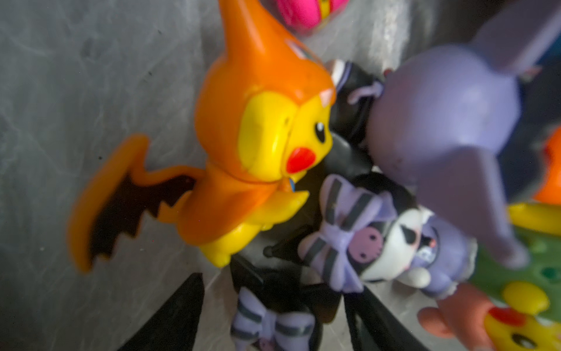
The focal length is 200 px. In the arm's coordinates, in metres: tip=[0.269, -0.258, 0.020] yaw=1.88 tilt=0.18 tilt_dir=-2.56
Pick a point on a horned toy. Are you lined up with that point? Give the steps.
Horned toy: at (267, 322)
Going straight down, the gripper lands at: (274, 283)
Error right in the image ≈ -0.002 m
Error up in the image ≈ 0.005 m (measured parallel to the ground, though from here the point appears below the landing spot)
Image right, in the arm's axes = (cos(yaw), sin(yaw)) = (cos(1.88), sin(1.88)) = (-0.304, 0.953)
Image up, in the arm's axes = (-sin(yaw), cos(yaw)) = (-0.953, -0.304)
Move = error right * image right + error up * image up = -0.002 * (-0.304, 0.953) + 0.005 * (-0.953, -0.304) = (-0.004, -0.003) m
New position = tip + move = (0.269, -0.258) + (-0.004, -0.003) = (0.265, -0.261) m
Length of the move = sqrt((-0.004)^2 + (-0.003)^2) = 0.005 m
Lined up (within 0.02 m)? 0.005 < 0.02, so yes
